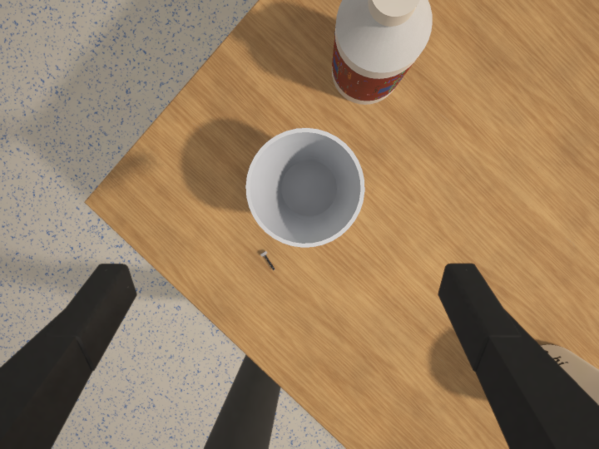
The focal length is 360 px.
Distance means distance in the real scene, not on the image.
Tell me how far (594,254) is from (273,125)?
344mm

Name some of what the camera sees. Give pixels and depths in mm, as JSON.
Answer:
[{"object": "bolt", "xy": [268, 260], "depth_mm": 371}, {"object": "cup", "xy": [305, 187], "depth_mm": 361}, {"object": "bottle", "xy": [377, 46], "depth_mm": 240}]

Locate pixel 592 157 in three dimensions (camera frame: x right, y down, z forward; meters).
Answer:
(0.284, -0.065, 0.346)

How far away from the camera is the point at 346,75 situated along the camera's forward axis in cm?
29.1

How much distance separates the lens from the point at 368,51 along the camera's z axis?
0.802 feet

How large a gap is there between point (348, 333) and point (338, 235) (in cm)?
15.5

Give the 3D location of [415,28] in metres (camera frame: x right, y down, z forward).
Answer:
(0.076, -0.129, 0.236)

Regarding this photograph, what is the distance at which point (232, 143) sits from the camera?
36.5cm

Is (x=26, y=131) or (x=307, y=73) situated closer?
(x=307, y=73)

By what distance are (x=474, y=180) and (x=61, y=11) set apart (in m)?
1.507

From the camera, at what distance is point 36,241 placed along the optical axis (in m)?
1.334

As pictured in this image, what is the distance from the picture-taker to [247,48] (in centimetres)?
35.5

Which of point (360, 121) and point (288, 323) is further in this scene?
point (288, 323)

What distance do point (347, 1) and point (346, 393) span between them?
0.364 meters

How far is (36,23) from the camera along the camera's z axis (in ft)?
4.109

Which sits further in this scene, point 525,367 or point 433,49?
point 433,49

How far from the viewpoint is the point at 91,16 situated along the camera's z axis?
1.238 meters

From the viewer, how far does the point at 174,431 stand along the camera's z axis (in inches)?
54.31
